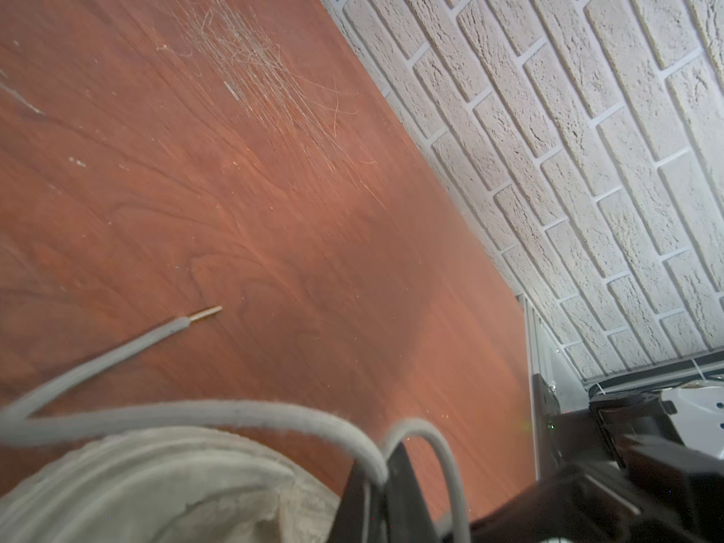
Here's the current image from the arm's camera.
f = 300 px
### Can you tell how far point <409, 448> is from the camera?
Looking through the camera, point <409, 448> is about 23.6 cm away.

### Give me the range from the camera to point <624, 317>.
Point <624, 317> appears at a camera distance of 56.9 cm.

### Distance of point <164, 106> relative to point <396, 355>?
Point <164, 106> lies at a distance from point <396, 355> of about 23.8 cm.

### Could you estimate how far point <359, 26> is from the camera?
Point <359, 26> sits 53.4 cm from the camera.

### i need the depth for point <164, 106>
Measured from the camera, point <164, 106> is 21.3 cm away.

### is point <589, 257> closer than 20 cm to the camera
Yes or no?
No

